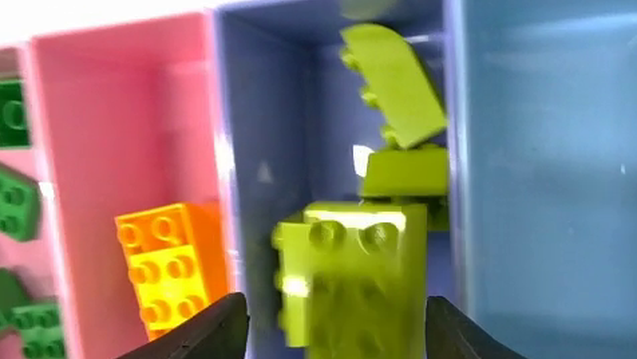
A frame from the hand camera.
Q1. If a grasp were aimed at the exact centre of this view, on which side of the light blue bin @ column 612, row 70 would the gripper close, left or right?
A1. Left.

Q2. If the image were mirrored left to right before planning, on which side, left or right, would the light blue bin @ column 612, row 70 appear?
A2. Left.

